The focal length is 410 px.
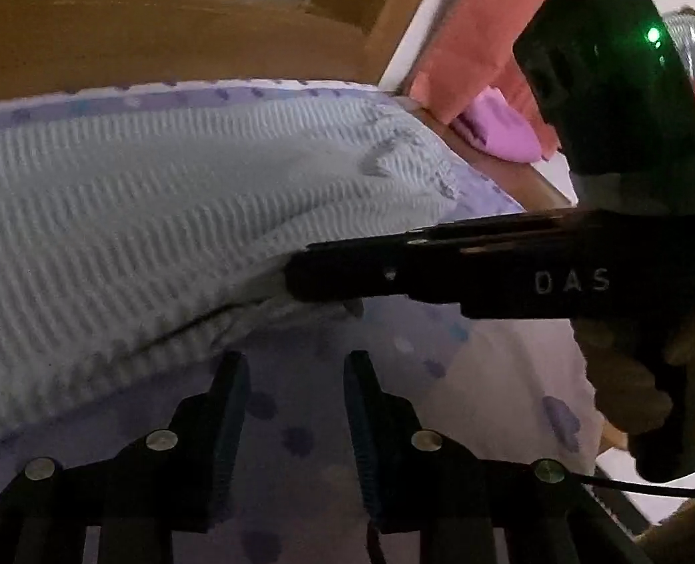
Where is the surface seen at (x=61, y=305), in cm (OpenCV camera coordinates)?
(-10.6, 1.0, 12.5)

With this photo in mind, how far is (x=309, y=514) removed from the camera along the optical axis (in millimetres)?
124

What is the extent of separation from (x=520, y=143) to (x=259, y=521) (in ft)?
2.28

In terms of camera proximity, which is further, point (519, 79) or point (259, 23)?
point (519, 79)

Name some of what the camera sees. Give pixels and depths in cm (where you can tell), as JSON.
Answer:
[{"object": "wooden window ledge", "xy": [66, 36]}, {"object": "grey-and-white striped garment", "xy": [46, 236], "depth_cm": 13.9}, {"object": "pink cloth", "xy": [499, 129], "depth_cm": 61.1}]

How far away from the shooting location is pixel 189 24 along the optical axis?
250 mm

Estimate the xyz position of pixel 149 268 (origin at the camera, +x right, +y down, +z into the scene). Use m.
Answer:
(-0.082, -0.005, 0.157)

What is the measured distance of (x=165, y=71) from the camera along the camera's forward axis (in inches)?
10.43

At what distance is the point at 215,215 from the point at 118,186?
54 mm

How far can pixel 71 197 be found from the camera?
0.16 metres

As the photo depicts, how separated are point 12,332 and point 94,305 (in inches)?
1.37

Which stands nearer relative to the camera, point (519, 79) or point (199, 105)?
point (199, 105)

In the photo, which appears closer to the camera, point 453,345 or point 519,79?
point 453,345

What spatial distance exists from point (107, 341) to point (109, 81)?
21.3cm

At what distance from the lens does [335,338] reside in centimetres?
18.5

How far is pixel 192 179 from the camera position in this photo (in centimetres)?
20.7

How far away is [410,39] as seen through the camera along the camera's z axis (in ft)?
1.77

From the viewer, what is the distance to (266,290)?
0.568ft
